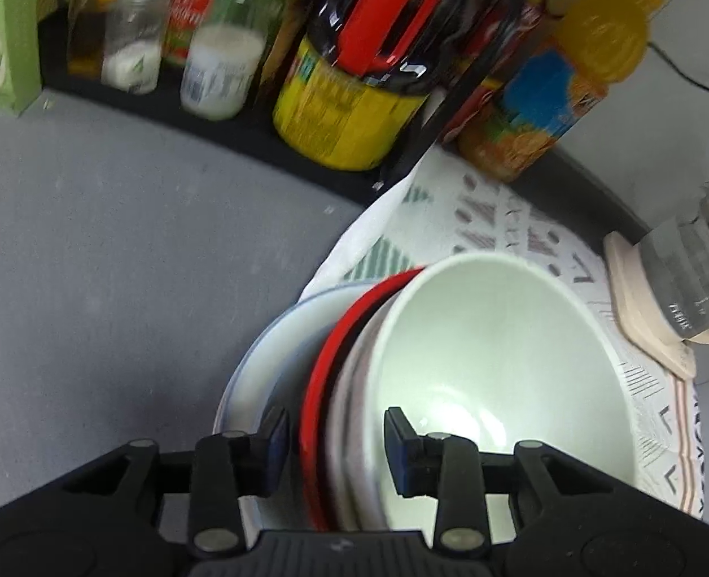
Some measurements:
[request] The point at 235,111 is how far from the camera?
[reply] Approximately 29.7 cm.
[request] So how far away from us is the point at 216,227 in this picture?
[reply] Approximately 26.5 cm.
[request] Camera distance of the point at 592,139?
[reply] Approximately 44.0 cm.
